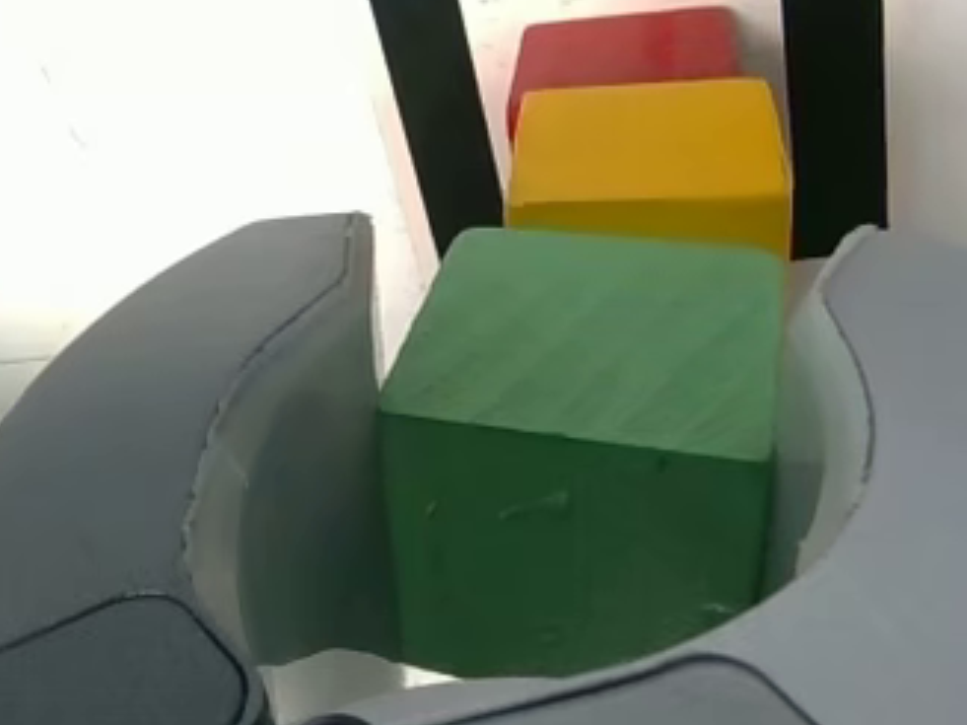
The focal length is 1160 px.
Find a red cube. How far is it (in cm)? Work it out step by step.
Pixel: (649, 48)
Endpoints: (513, 84), (733, 23)
Size in pixels = sqrt((733 - 513)^2 + (84 - 23)^2) = 228 px
True size: about 4.3 cm
Distance = focal length * true size / size in pixels = 1160 * 4.3 / 228 = 21.9 cm
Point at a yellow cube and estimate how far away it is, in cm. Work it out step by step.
Pixel: (681, 161)
Endpoints: (514, 140), (788, 170)
Size in pixels = sqrt((788 - 514)^2 + (170 - 140)^2) = 276 px
True size: about 4.0 cm
Distance = focal length * true size / size in pixels = 1160 * 4.0 / 276 = 16.8 cm
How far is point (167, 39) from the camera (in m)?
0.25
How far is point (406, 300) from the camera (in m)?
0.28
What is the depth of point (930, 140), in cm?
23.0
